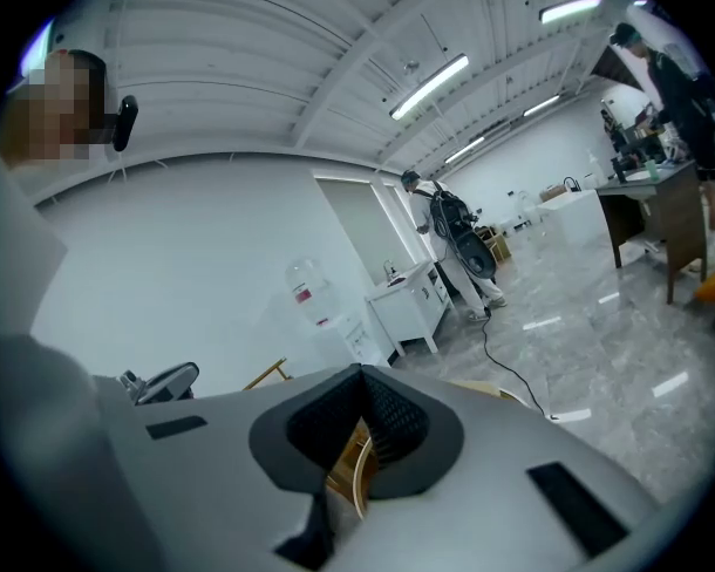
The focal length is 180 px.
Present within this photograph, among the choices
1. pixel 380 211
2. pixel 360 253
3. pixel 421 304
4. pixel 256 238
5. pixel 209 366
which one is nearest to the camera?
pixel 209 366

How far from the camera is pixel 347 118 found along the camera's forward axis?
2.107 meters

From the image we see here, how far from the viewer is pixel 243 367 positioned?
1.117 metres

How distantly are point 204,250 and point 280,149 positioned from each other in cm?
167.1

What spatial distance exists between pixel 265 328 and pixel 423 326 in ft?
5.094

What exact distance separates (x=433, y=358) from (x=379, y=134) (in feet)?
12.772

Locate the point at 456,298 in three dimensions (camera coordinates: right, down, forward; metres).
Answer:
(1.743, 0.221, 2.869)

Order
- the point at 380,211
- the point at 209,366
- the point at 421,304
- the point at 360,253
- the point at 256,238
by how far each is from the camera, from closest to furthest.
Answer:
the point at 209,366 → the point at 256,238 → the point at 421,304 → the point at 360,253 → the point at 380,211

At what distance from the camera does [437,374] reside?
144.8 centimetres

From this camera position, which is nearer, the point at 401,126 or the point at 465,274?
the point at 465,274

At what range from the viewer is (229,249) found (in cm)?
129.6

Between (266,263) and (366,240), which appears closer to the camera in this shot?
(266,263)

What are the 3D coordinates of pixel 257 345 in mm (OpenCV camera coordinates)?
(-782, 464, 1242)

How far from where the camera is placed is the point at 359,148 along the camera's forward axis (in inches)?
117.93

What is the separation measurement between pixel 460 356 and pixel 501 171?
19.012 feet

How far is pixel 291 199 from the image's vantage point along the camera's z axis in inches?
76.28

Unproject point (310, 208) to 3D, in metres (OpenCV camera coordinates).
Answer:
(-0.607, -0.993, 2.104)

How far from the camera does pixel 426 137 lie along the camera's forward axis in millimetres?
3411

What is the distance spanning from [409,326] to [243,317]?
1652 mm

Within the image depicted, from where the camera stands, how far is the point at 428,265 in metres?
2.459

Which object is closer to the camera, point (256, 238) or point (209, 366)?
point (209, 366)

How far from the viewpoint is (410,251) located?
13.064 ft

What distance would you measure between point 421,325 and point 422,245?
3009 millimetres
